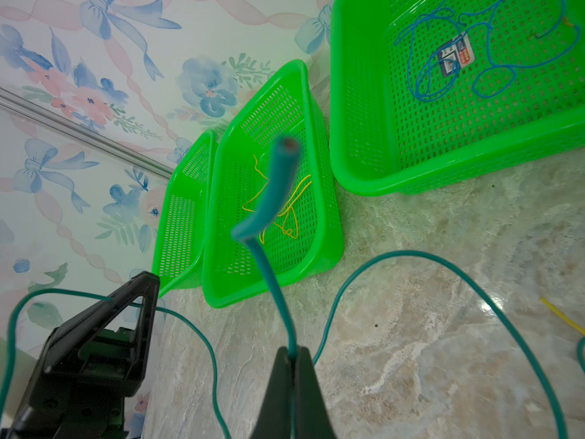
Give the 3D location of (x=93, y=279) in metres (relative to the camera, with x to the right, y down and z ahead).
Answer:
(-0.543, 0.153, 0.681)

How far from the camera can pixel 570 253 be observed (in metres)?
0.203

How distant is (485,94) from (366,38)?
219 millimetres

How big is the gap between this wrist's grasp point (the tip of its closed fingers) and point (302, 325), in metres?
0.296

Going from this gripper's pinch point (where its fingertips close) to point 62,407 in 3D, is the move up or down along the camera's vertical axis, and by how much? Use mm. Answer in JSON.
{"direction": "down", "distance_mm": 64}

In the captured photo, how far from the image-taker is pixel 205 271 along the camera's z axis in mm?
431

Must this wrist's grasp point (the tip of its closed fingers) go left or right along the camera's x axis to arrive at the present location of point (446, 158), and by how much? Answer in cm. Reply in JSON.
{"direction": "right", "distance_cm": 12.6}

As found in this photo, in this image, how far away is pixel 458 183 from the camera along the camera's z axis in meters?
0.280

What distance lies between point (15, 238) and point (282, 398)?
841 millimetres

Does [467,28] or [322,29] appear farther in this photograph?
[322,29]

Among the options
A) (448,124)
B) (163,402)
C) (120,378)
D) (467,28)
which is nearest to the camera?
(120,378)

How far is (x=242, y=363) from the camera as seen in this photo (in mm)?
440

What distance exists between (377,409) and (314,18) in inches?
22.48

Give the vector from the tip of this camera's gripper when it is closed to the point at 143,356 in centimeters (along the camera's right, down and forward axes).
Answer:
(-12.6, 5.5, 11.2)

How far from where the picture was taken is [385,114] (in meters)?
0.372

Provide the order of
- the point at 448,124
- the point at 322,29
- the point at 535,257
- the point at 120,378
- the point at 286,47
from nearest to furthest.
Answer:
the point at 120,378 → the point at 535,257 → the point at 448,124 → the point at 322,29 → the point at 286,47

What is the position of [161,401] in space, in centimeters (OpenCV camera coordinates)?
(-31.3, 40.8, 59.7)

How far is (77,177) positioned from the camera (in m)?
0.713

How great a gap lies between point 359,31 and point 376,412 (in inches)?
19.89

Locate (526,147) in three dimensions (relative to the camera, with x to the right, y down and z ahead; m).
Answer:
(0.171, -0.049, 0.175)

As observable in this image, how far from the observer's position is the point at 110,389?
0.637 feet

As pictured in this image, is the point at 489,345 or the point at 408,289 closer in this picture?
the point at 489,345

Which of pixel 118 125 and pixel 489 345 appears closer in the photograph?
pixel 489 345

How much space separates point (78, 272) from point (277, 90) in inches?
26.63

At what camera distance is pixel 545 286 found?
0.207 m

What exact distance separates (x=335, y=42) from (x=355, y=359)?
412 mm

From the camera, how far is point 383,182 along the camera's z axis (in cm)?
23.9
